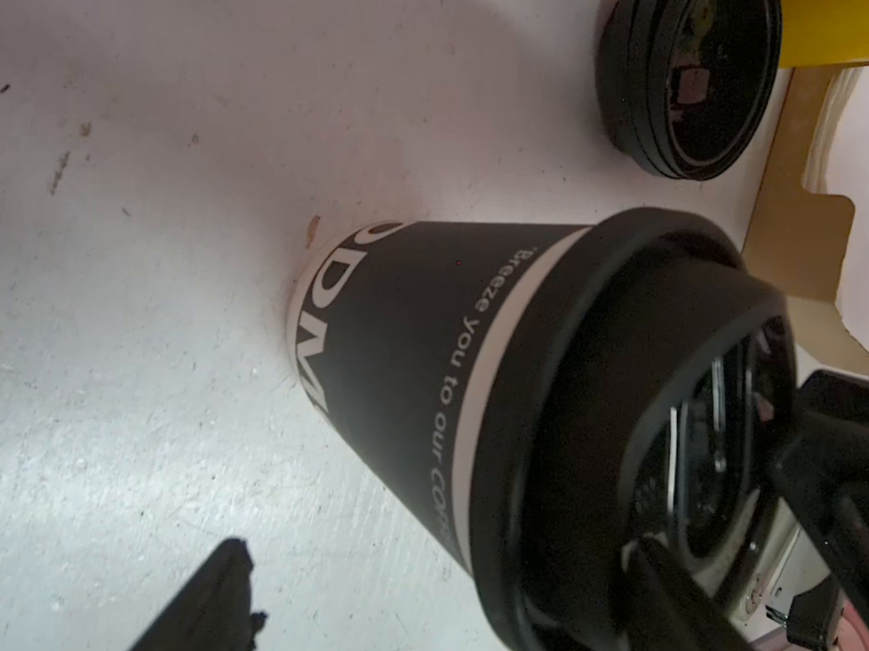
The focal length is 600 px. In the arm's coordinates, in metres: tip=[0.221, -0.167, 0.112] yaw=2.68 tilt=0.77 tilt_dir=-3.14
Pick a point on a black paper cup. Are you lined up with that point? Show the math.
Black paper cup: at (464, 330)
Where the gripper would land if it went straight down: (203, 387)
Gap right in the picture ≈ 0.021 m
Gap up in the picture ≈ 0.030 m
Picture right, in the arm's axes = (cos(yaw), sin(yaw)) = (cos(2.68), sin(2.68)) = (-0.895, 0.445)
Picture up, in the arm's axes = (-sin(yaw), cos(yaw)) = (-0.445, -0.895)
Move = gap right * picture right + gap up * picture up = 0.021 * (-0.895, 0.445) + 0.030 * (-0.445, -0.895) = (-0.032, -0.018) m
New position = tip + move = (0.221, -0.167) + (-0.032, -0.018) = (0.189, -0.185) m
Distance to move = sqrt((-0.032)^2 + (-0.018)^2) = 0.037 m
Lined up (within 0.02 m)? 0.037 >= 0.02, so no
